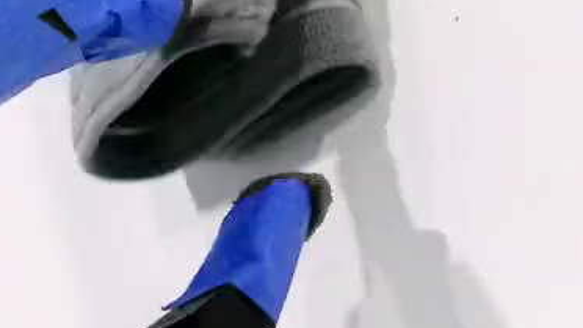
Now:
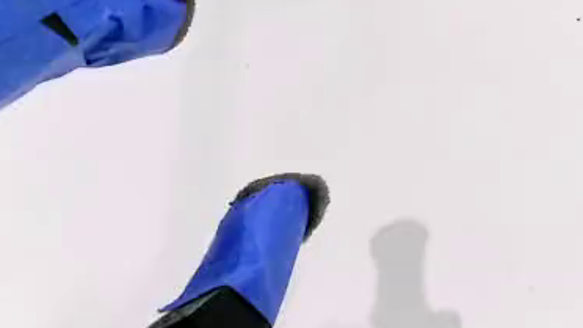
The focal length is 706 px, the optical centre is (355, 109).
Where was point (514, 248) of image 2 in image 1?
[530, 302]
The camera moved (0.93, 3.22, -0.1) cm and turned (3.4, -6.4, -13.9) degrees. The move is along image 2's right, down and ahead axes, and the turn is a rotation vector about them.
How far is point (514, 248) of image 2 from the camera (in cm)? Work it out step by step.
In image 1: (530, 302)
Lens distortion: small
With the camera's turn undone = (530, 302) rotated by (-3.4, 6.4, 13.9) degrees = (560, 403)
Parallax in y = 403 - 248 = 155 px
Pixels from centre = 403 - 109 = 294 px
Depth = (focal length * move down - pixels from centre * move ahead) / parallax = (706 * 3.22 - 294 * (-0.1)) / 155 = (2273.32 - (-29.4)) / 155 = 2302.72 / 155 = 14.9 cm
